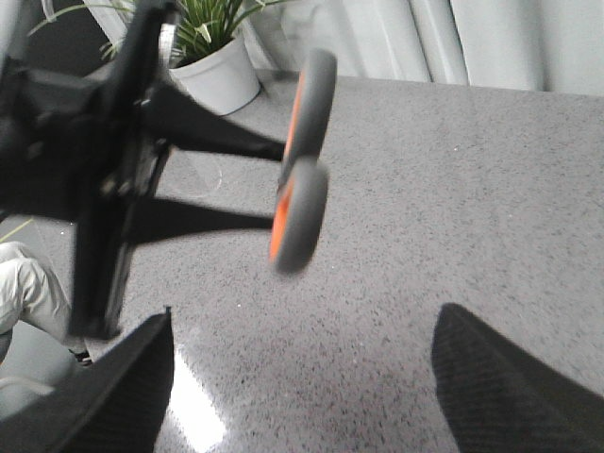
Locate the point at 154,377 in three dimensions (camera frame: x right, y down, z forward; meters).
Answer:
(-0.032, 0.034, 0.098)

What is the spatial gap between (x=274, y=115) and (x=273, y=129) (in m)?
0.063

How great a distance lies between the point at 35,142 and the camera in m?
0.186

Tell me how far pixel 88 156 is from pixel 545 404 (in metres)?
0.179

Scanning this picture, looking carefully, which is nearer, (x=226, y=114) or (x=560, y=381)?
(x=560, y=381)

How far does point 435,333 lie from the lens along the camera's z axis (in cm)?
11.5

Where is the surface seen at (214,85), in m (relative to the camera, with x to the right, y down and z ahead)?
(-0.195, -0.281, 0.992)

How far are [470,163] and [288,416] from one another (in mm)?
356

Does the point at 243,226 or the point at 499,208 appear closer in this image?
the point at 243,226

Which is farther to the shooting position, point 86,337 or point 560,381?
point 86,337

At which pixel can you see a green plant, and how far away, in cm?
(220, 67), 97.6 cm

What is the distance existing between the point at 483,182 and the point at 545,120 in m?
0.125

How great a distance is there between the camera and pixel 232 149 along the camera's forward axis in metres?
0.209

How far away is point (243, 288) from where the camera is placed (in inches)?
21.54

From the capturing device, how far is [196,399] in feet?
1.469

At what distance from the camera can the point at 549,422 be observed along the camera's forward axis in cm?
6.6

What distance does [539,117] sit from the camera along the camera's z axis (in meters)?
0.573

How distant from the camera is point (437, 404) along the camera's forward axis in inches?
13.87
